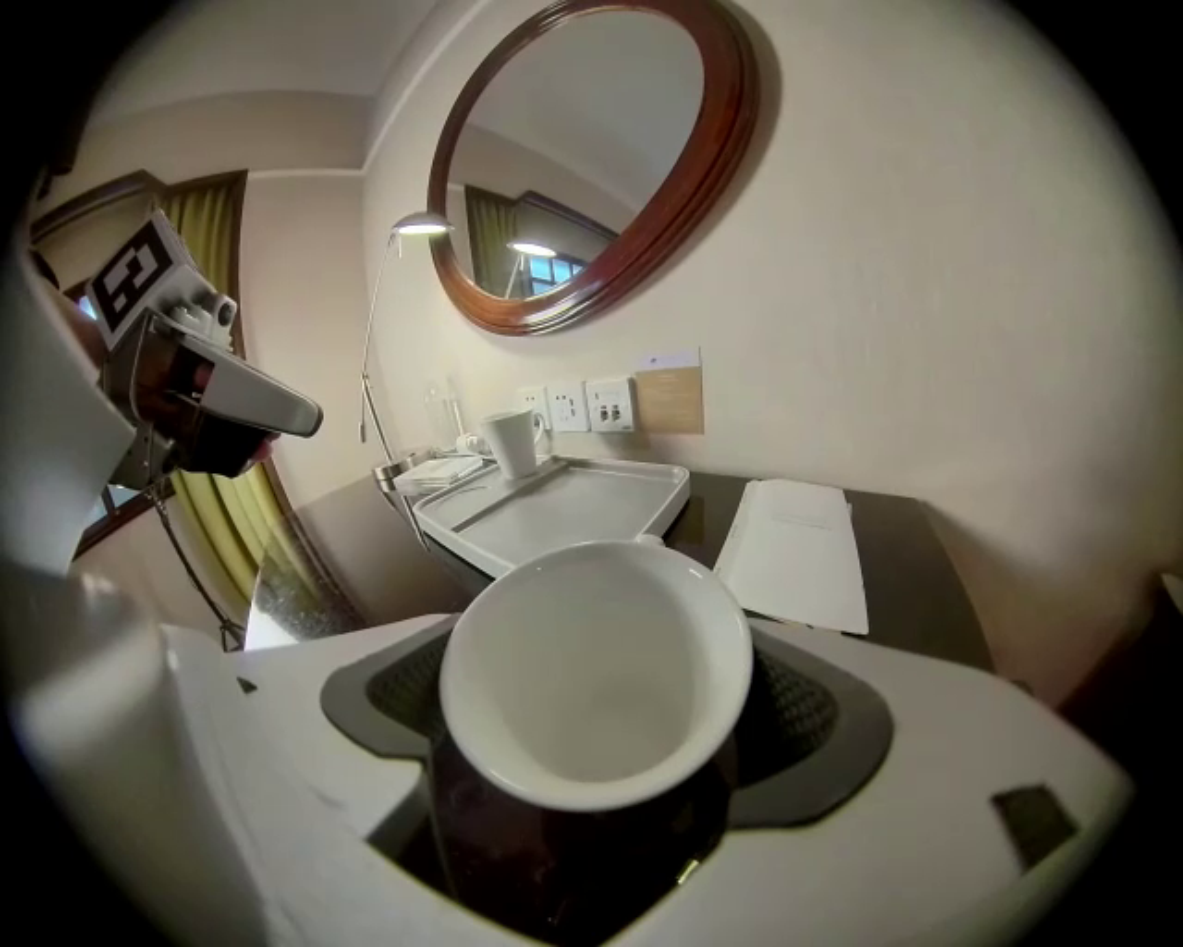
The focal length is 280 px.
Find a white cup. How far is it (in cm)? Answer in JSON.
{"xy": [511, 435], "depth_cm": 37.6}
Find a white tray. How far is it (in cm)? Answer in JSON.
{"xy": [494, 520], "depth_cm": 31.7}
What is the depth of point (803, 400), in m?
0.28
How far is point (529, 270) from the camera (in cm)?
42.8
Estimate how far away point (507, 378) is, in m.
0.58
